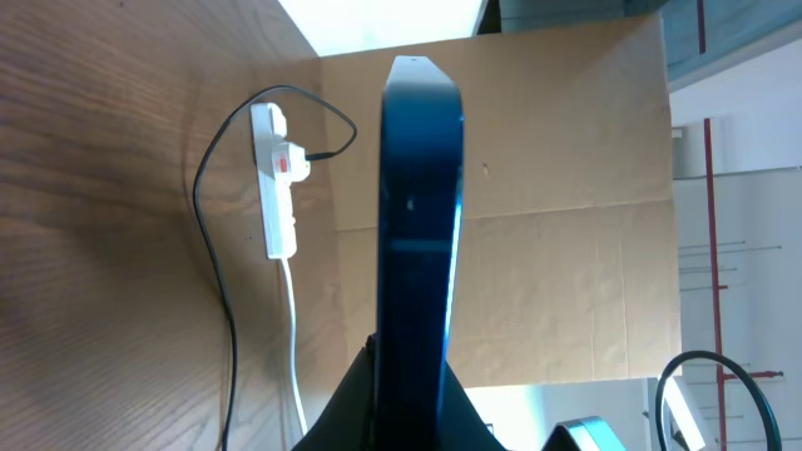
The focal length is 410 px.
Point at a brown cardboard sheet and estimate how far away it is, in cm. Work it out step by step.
Location: (567, 300)
Opposite edges: (490, 37), (521, 382)
Size in the image = sqrt((521 - 490)^2 + (382 - 37)^2) = 346 px
Real size ≈ 79.4 cm
Depth = focal length * real size / size in the image = 410 * 79.4 / 346 = 94.1 cm
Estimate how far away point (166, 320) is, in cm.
32.5
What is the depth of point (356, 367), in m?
0.080
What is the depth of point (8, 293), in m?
0.204
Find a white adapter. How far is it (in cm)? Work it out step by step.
Location: (282, 164)
Opposite edges: (276, 105), (293, 254)
Size in the image = sqrt((293 - 276)^2 + (254 - 105)^2) = 150 px
Real size ≈ 20.4 cm
Depth = focal length * real size / size in the image = 410 * 20.4 / 150 = 55.8 cm
